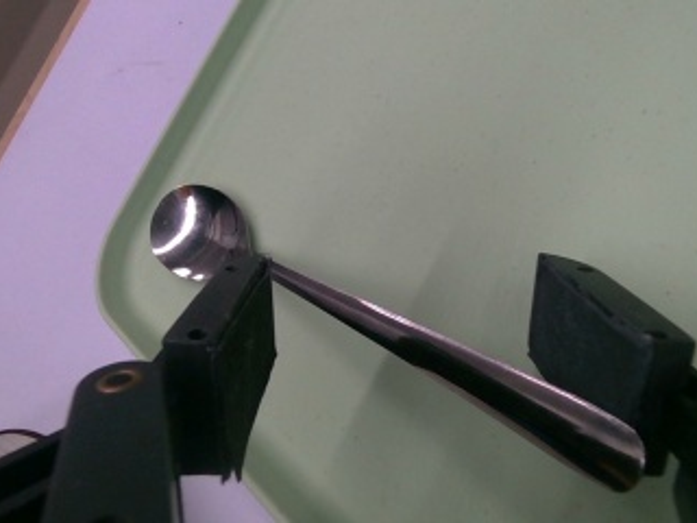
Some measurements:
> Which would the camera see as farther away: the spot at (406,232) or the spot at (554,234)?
the spot at (406,232)
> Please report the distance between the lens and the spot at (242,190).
0.187 meters
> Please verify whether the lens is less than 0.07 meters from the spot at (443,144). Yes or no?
no
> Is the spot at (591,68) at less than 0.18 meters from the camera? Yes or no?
yes
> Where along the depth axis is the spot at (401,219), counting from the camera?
0.144 meters
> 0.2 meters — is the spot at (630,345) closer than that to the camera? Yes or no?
yes
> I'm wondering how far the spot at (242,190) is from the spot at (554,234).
0.117 meters
